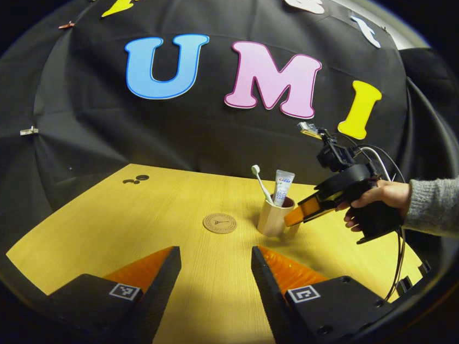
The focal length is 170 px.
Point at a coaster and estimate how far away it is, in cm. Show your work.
Position in the image: (218, 221)
Endpoints: (203, 223), (236, 223)
Span in the image = 236 - 203 = 33 px
Real span ~ 8.8 cm
Depth = focal length * real span / span in the image = 170 * 8.8 / 33 = 45.3 cm
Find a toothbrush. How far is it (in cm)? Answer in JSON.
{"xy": [269, 199], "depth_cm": 38.9}
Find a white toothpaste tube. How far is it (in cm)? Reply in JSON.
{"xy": [283, 176], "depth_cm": 40.2}
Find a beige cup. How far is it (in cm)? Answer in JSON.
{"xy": [271, 227], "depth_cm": 39.1}
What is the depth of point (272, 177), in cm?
75.7
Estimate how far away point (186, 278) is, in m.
0.255
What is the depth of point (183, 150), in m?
0.715
